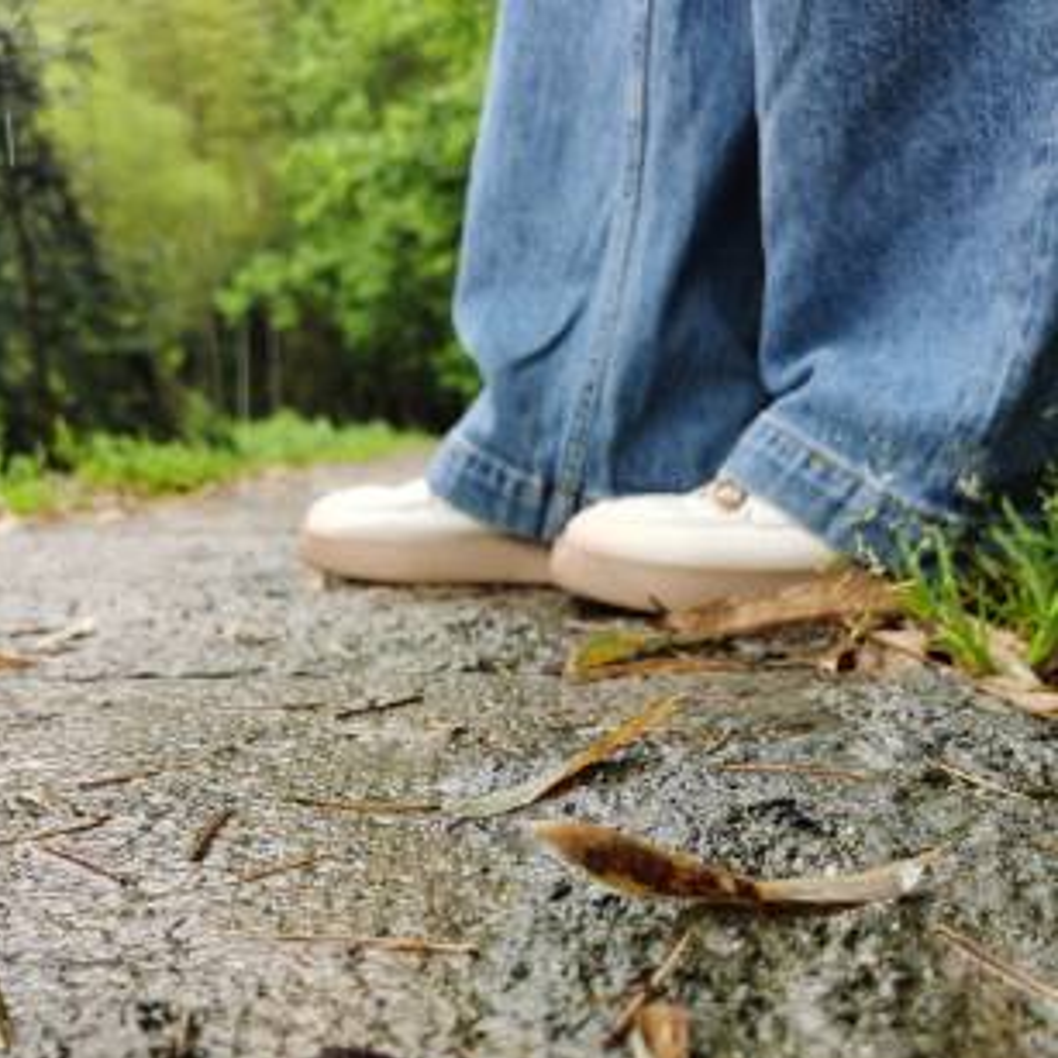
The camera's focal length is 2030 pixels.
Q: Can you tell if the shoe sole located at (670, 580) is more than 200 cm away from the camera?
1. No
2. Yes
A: 1
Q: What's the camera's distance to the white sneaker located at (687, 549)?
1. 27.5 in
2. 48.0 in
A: 2
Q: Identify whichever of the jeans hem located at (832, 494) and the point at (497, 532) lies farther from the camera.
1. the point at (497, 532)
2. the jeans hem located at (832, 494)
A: 1
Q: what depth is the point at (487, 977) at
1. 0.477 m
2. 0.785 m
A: 2
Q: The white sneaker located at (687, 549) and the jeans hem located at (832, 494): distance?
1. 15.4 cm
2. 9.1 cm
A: 2
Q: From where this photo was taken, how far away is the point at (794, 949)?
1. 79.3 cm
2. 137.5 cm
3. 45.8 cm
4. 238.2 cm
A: 1
